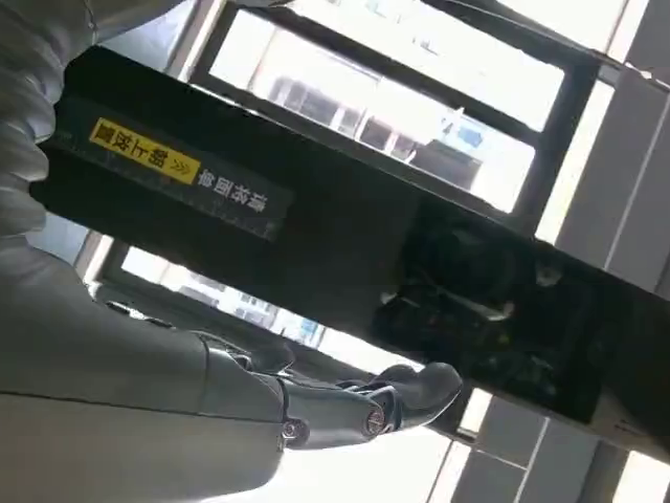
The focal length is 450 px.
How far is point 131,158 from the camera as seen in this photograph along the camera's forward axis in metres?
0.424

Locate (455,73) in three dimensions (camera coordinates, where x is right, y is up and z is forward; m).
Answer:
(0.685, 1.005, 2.551)

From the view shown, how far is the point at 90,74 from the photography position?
1.403ft

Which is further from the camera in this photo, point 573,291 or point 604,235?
point 604,235

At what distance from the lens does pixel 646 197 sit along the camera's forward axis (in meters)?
2.277

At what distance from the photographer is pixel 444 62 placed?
255.6 cm

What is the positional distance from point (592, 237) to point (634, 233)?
0.215 metres

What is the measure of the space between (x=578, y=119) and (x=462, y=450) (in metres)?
1.933

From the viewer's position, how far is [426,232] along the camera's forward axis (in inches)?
17.14

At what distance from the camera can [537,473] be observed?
2293 mm

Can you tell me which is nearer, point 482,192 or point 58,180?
point 58,180

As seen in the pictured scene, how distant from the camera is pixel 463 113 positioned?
8.238ft

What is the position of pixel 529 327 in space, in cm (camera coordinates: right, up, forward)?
(18.9, -7.4, 43.5)

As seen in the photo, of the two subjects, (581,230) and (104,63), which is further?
(581,230)

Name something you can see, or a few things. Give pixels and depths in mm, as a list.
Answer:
- black scanner column (371, 263): 429 mm

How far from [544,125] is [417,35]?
885 millimetres

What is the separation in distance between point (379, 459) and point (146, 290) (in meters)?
1.543

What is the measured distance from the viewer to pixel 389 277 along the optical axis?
42.9 centimetres
